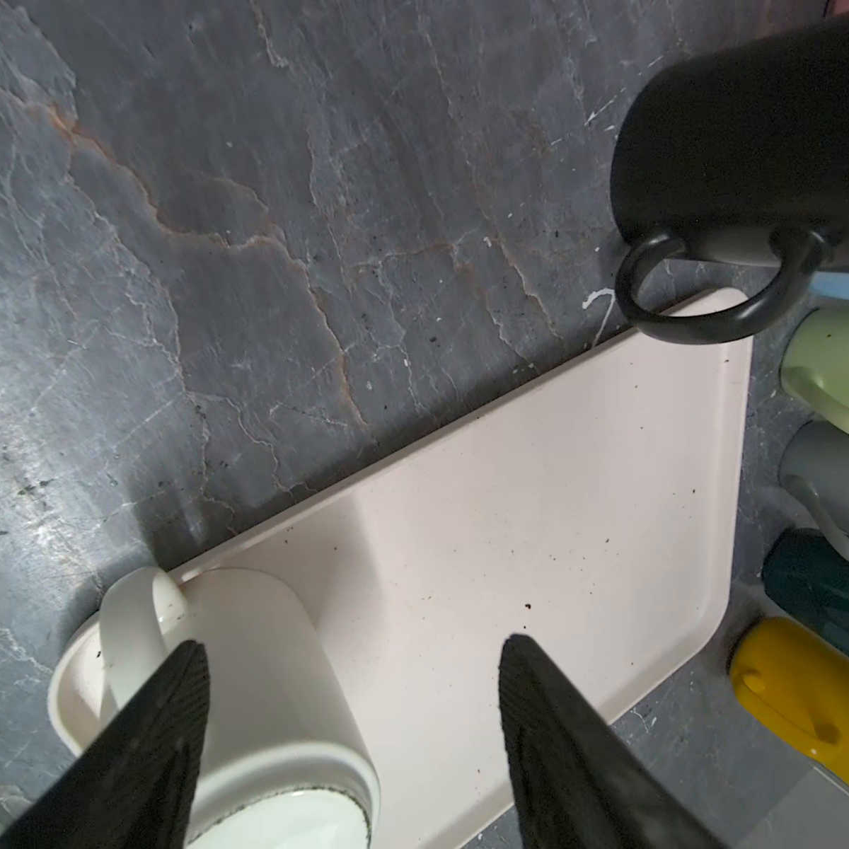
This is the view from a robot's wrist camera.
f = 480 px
Wrist camera up/down from the tool axis toward the black mug at column 816, row 148 - Up.
gripper advance to level with the black mug at column 816, row 148 - 105 mm.
the handle at column 801, row 249 in-plane gripper correction - Right by 154 mm / up by 59 mm.
required lateral move for the black mug at column 816, row 148 - Right.
gripper advance to level with the handle at column 801, row 249 - 103 mm.
